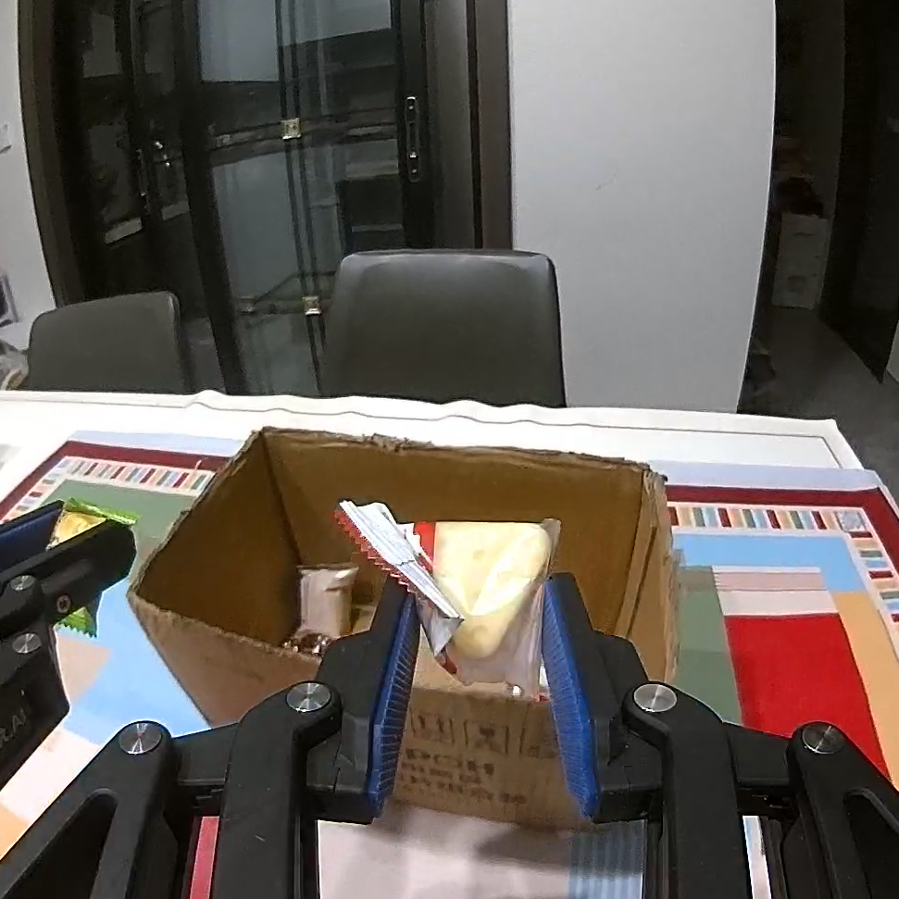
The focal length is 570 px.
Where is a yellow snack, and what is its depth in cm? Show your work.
Position in the image: (488, 565)
Edge pixels: (490, 654), (492, 522)
Apparent size = √((492 - 490)² + (654 - 522)²) = 132 px
Physical size ≈ 3.0 cm
Depth = focal length · physical size / apparent size = 570 · 3.0 / 132 = 13.0 cm
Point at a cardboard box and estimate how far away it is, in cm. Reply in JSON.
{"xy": [216, 598], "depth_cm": 28.6}
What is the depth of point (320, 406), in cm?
68.1
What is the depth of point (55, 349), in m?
0.806
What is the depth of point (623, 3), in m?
0.939
